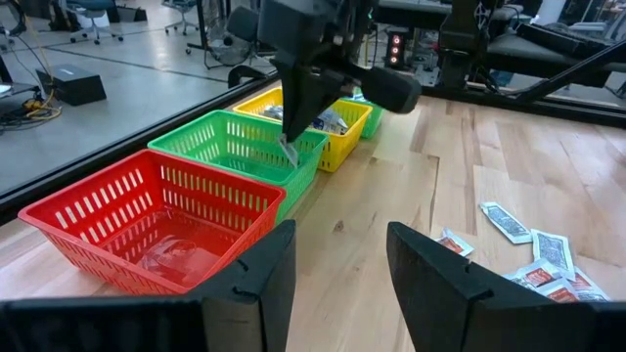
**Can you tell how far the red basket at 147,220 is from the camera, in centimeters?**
31.0

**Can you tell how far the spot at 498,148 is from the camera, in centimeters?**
50.9

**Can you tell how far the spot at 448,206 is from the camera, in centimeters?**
36.5

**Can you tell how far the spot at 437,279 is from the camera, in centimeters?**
7.2

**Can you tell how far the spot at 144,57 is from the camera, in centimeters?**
383.8

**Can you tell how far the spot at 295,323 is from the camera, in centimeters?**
23.3

